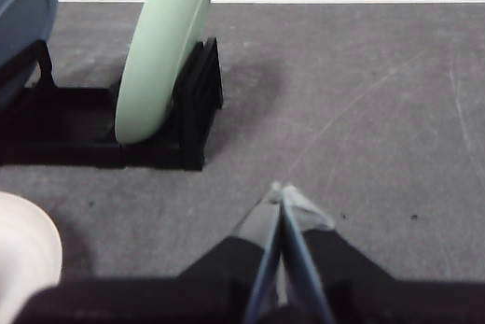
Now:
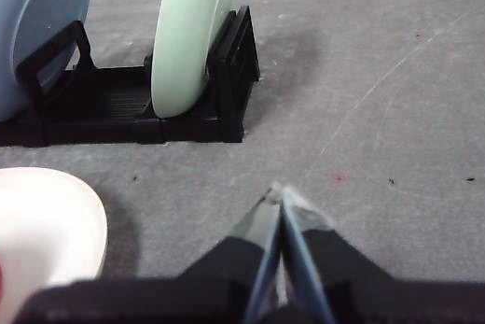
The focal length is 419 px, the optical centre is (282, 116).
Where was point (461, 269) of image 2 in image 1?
hidden
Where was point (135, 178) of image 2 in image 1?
[92, 204]
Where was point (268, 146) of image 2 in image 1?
[227, 176]
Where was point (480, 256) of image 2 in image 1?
hidden
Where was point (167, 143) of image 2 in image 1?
[126, 168]
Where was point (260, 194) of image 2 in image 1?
[218, 225]
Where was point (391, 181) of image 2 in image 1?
[343, 216]
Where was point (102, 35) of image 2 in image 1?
[63, 51]
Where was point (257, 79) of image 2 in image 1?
[220, 107]
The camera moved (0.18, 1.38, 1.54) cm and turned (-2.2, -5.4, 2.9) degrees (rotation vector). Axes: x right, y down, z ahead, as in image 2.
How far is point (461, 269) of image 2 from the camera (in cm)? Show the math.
Match in image 1: hidden, so can't triangulate
Estimated depth ≈ 23.8 cm
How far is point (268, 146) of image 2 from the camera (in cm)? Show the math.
Match in image 1: (227, 176)
Lens distortion: small
Corrected for the turn = (227, 176) rotated by (2.2, 5.4, -2.9) degrees = (270, 161)
Parallax in y = 161 − 146 = 15 px
Pixels from centre = 161 − 116 = 45 px
Depth = (focal length × move down − pixels from centre × move ahead) / parallax = (419 × 1.38 − 45 × 1.54) / 15 = (578.22 − 69.3) / 15 = 508.92 / 15 = 33.9 cm
